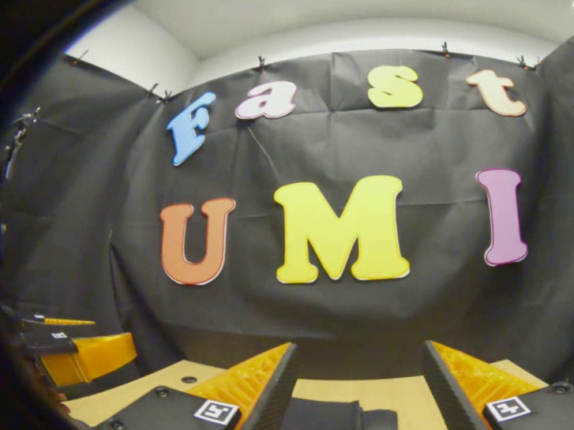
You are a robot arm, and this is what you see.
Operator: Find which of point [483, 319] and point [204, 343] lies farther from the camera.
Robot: point [204, 343]
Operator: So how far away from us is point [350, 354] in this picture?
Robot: 63.0 centimeters
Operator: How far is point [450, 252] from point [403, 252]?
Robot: 13.3 centimeters
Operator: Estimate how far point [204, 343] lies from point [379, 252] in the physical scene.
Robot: 65.8 centimeters
